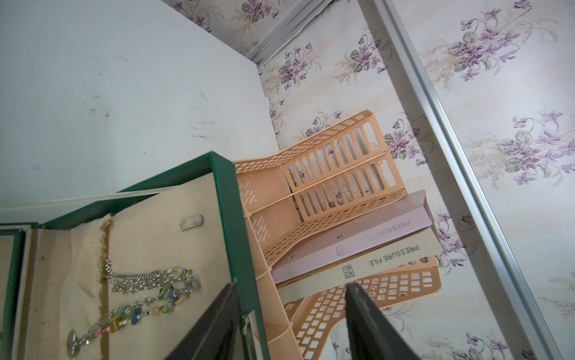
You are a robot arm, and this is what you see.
For this image, determine the depth of pixel <237, 152>.
A) 9.8 inches
B) 2.9 inches
C) 18.2 inches
D) 5.3 inches
C) 18.2 inches
Depth ordering question: pixel <168, 68> in front of pixel <79, 277> relative to the camera?
A) No
B) Yes
A) No
Which is at a greater distance from the camera, pixel <68, 267> or pixel <358, 259>?
A) pixel <358, 259>
B) pixel <68, 267>
A) pixel <358, 259>
Please determine whether pixel <102, 149> is closer to the camera than pixel <357, 64>.
A) Yes
B) No
A) Yes
